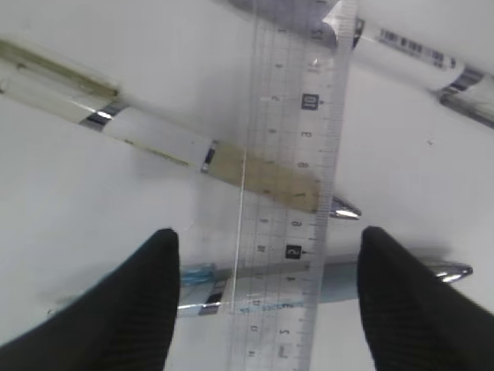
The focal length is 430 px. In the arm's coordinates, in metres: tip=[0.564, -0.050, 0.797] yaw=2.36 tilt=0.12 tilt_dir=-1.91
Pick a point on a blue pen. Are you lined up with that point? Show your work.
Blue pen: pixel (269, 286)
Going straight down, the gripper lands at: (271, 225)
Gap right in the picture ~ 0.000 m
Gap up in the picture ~ -0.021 m
Picture right, in the arm's axes = (cos(yaw), sin(yaw)) = (cos(2.36), sin(2.36)) = (-0.710, 0.704)
Picture up, in the arm's axes = (-sin(yaw), cos(yaw)) = (-0.704, -0.710)
Move = gap right * picture right + gap up * picture up = 0.000 * (-0.710, 0.704) + (-0.021) * (-0.704, -0.710) = (0.015, 0.015) m
Goal = tip + move = (0.564, -0.050) + (0.015, 0.015) = (0.579, -0.035) m
Distance to move = sqrt(0.015**2 + 0.015**2) = 0.021 m
Lined up (within 0.02 m)? 0.021 >= 0.02, so no
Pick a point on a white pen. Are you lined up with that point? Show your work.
White pen: pixel (168, 143)
Going straight down, the gripper lands at: (271, 225)
Gap right in the picture ~ -0.031 m
Gap up in the picture ~ 0.028 m
Picture right, in the arm's axes = (cos(yaw), sin(yaw)) = (cos(2.36), sin(2.36)) = (-0.710, 0.704)
Picture up, in the arm's axes = (-sin(yaw), cos(yaw)) = (-0.704, -0.710)
Move = gap right * picture right + gap up * picture up = -0.031 * (-0.710, 0.704) + 0.028 * (-0.704, -0.710) = (0.002, -0.042) m
Goal = tip + move = (0.564, -0.050) + (0.002, -0.042) = (0.566, -0.092) m
Distance to move = sqrt(0.002**2 + (-0.042)**2) = 0.042 m
Lined up (within 0.02 m)? 0.042 >= 0.02, so no
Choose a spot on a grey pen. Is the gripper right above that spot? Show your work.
Grey pen: pixel (283, 5)
Going straight down, the gripper lands at: (271, 225)
Gap right in the picture ~ 0.002 m
Gap up in the picture ~ 0.069 m
Picture right, in the arm's axes = (cos(yaw), sin(yaw)) = (cos(2.36), sin(2.36)) = (-0.710, 0.704)
Picture up, in the arm's axes = (-sin(yaw), cos(yaw)) = (-0.704, -0.710)
Move = gap right * picture right + gap up * picture up = 0.002 * (-0.710, 0.704) + 0.069 * (-0.704, -0.710) = (-0.050, -0.048) m
Goal = tip + move = (0.564, -0.050) + (-0.050, -0.048) = (0.514, -0.098) m
Distance to move = sqrt((-0.050)**2 + (-0.048)**2) = 0.069 m
Lined up (within 0.02 m)? 0.069 >= 0.02, so no
